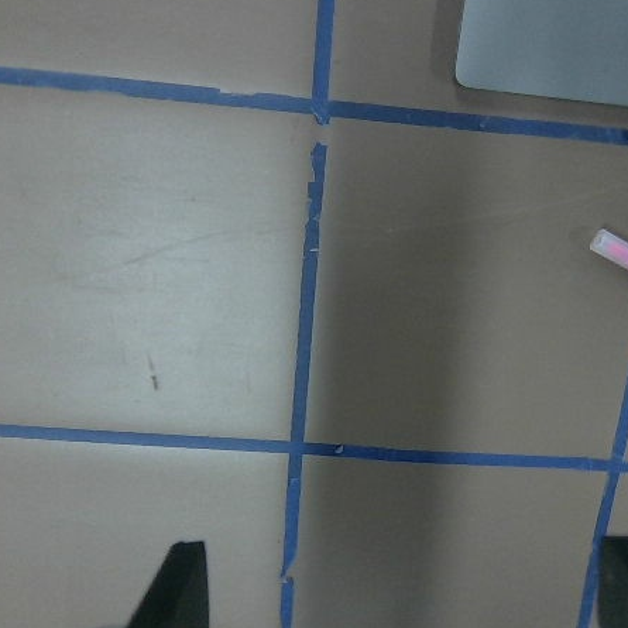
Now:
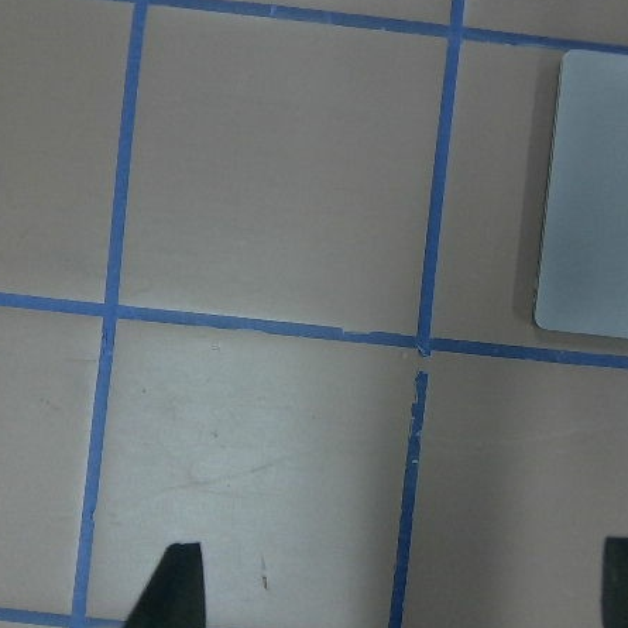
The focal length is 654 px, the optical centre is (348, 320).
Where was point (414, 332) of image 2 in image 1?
[308, 93]
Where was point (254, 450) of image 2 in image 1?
[127, 240]
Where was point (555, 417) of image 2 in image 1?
[476, 196]
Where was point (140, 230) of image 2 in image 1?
out of view
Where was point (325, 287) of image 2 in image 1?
[194, 34]
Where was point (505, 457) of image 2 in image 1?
[418, 244]
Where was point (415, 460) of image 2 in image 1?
[314, 249]
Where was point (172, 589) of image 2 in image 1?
on the gripper
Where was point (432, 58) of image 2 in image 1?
out of view
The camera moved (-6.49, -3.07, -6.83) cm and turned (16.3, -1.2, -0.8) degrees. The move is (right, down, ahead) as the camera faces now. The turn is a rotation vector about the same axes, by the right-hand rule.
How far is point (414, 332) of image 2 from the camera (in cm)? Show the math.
Match in image 1: (308, 93)
Lens distortion: small
With the camera's turn undone = (308, 93) rotated by (-16.3, 1.2, 0.8) degrees = (325, 287)
Parallax in x = 325 - 414 = -89 px
Pixels from centre = 325 - 348 = -23 px
Depth = (focal length * move right - pixels from centre * move ahead) / parallax = (654 * (-6.49) - (-23) * (-6.83)) / (-89) = (-4244.46 - 157.09) / (-89) = -4401.55 / (-89) = 49.5 cm
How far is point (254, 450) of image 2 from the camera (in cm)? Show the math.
Match in image 1: (127, 240)
Lens distortion: small
With the camera's turn undone = (127, 240) rotated by (-16.3, 1.2, 0.8) degrees = (141, 424)
Parallax in x = 141 - 254 = -113 px
Pixels from centre = 141 - 348 = -207 px
Depth = (focal length * move right - pixels from centre * move ahead) / parallax = (654 * (-6.49) - (-207) * (-6.83)) / (-113) = (-4244.46 - 1413.81) / (-113) = -5658.27 / (-113) = 50.1 cm
